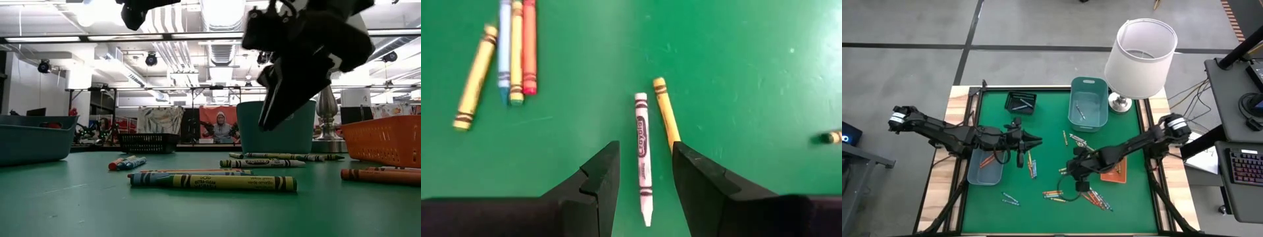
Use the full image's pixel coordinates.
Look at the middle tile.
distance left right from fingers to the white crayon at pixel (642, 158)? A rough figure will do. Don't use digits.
two millimetres left
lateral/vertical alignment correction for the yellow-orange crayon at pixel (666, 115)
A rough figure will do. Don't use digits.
sixteen millimetres right and two millimetres up
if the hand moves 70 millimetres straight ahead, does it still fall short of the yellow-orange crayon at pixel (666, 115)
nope
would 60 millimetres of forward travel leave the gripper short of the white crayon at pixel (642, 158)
nope
